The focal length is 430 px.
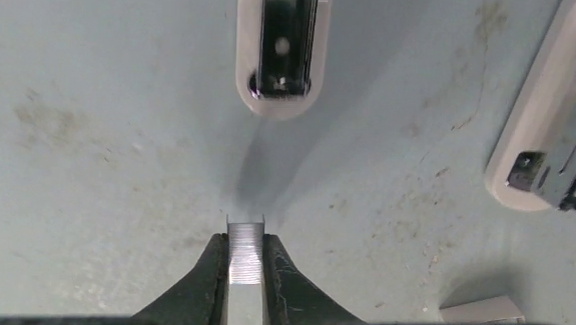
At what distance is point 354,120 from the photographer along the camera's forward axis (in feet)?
0.498

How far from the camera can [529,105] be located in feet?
0.497

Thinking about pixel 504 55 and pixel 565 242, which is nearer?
pixel 504 55

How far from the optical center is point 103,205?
15.2 cm

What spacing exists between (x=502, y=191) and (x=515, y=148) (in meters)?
0.016

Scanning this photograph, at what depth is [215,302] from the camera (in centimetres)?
8.7

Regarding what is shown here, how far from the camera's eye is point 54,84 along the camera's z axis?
0.445ft

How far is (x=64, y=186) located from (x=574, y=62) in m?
0.175

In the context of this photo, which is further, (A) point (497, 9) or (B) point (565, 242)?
(B) point (565, 242)

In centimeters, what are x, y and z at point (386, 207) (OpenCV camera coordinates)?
(3.7, 1.7, 16.5)

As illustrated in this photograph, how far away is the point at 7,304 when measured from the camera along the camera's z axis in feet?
0.533

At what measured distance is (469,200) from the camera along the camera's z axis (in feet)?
0.553

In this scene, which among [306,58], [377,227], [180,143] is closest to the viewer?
[306,58]

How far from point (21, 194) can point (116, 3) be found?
0.250ft

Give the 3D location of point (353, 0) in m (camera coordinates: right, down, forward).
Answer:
(0.020, -0.050, 0.138)

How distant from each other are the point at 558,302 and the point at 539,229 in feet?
0.137

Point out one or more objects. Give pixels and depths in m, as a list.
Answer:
- staples (246, 243): 0.143 m
- longer white-and-cream stapler (568, 103): 0.144 m
- tabletop (26, 103): 0.137 m

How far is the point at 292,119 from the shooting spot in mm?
149
